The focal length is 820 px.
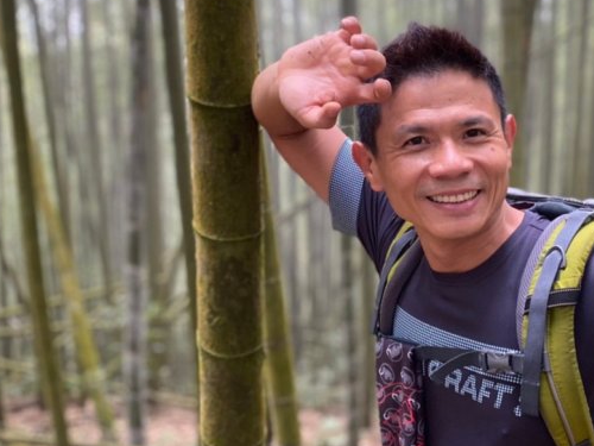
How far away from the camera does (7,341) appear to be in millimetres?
8251

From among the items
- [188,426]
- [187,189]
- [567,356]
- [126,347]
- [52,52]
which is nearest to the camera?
[567,356]

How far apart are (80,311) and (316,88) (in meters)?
3.66

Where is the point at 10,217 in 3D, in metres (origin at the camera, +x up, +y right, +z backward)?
(0.10, -4.48, -13.88)

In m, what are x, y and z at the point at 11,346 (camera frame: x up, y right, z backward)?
(-1.21, -2.75, -8.59)

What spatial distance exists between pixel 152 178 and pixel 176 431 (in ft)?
6.91

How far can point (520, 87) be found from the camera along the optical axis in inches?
106

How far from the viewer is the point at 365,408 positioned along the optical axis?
220 inches

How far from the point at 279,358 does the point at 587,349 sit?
45.9 inches

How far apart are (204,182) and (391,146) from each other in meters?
0.25

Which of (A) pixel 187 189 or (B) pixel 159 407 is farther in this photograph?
(B) pixel 159 407

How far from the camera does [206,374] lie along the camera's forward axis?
47.2 inches

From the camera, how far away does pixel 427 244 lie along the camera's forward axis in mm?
1141

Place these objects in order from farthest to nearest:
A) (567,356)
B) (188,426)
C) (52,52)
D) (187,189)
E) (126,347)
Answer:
(52,52), (188,426), (126,347), (187,189), (567,356)

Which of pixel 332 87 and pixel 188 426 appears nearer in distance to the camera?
pixel 332 87

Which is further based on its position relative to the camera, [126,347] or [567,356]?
[126,347]

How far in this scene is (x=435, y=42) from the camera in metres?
1.07

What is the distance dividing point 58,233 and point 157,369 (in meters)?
2.43

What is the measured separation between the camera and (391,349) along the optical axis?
116 centimetres

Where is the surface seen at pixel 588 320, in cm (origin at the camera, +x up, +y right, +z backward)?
(-12, 36, -97)

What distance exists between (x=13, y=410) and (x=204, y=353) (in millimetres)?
4682

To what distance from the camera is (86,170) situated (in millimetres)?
9245

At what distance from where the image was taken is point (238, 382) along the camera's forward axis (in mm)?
1180
